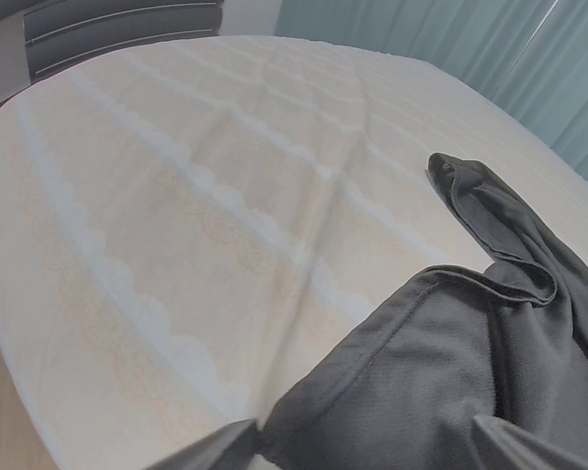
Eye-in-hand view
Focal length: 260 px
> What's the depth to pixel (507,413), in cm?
7.7
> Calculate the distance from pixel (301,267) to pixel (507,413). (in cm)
13.1
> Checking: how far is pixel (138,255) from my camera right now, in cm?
13.0
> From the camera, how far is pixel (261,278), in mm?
130
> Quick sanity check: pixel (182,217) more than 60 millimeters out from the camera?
yes
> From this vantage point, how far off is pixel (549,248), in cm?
19.3
